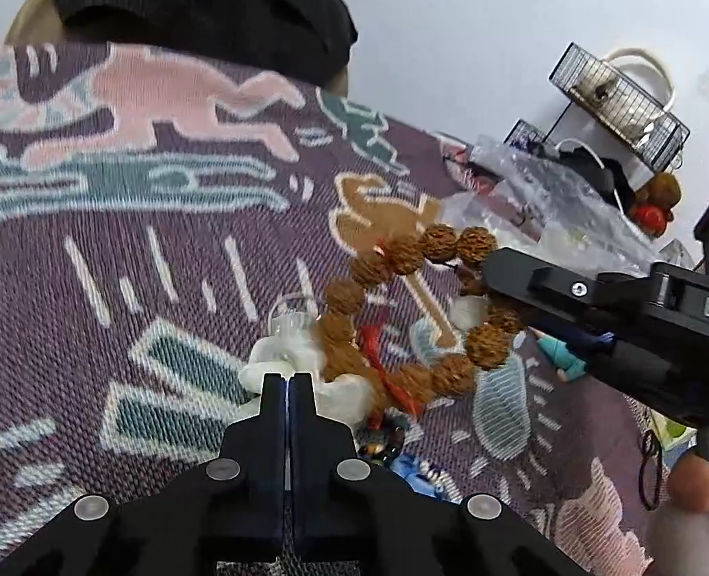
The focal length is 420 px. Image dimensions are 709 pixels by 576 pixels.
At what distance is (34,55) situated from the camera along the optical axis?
0.232 m

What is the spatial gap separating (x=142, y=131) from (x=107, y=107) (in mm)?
43

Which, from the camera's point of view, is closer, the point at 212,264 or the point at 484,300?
the point at 484,300

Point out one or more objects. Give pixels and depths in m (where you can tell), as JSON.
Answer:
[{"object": "purple patterned cloth", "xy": [61, 238], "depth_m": 0.183}, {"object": "wire rack", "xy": [615, 101]}, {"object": "bracelet", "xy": [407, 307]}]

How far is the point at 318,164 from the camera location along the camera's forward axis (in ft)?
1.208

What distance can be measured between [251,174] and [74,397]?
0.216m

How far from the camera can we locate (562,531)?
0.218 m

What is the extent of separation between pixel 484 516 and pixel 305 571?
4.43 inches

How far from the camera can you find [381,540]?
63mm

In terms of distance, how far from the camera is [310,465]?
0.086 meters

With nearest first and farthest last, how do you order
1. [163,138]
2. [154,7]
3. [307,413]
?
[307,413], [163,138], [154,7]

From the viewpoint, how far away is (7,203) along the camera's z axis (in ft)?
0.574

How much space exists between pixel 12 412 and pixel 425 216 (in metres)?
0.368

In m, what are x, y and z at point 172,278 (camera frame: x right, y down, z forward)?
(-0.095, -0.005, 0.207)

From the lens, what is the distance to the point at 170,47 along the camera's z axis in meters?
0.459

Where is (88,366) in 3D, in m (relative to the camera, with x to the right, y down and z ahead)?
(-0.112, 0.035, 0.152)

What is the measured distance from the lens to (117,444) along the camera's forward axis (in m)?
0.139

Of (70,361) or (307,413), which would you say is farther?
(70,361)
